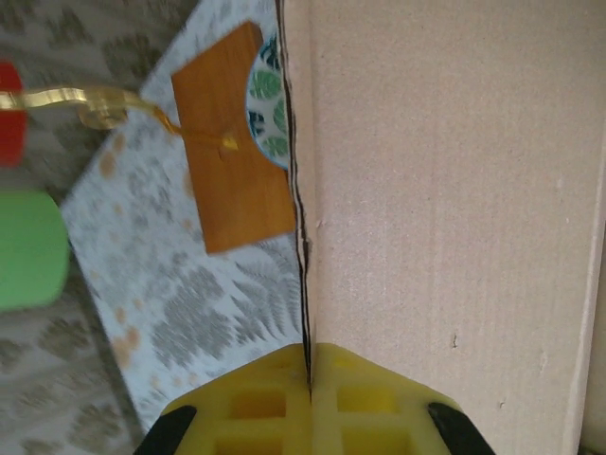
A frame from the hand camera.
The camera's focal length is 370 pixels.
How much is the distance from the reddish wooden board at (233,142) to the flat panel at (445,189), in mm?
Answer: Roughly 269mm in a straight line.
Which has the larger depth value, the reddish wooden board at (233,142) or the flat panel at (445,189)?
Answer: The more distant is the reddish wooden board.
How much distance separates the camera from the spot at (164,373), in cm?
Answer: The spot at (164,373) sits about 46.8cm away.
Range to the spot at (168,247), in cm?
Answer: Somewhere near 45.5cm.
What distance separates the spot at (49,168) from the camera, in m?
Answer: Looks like 0.530m.
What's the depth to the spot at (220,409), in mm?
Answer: The camera is 64mm from the spot at (220,409).
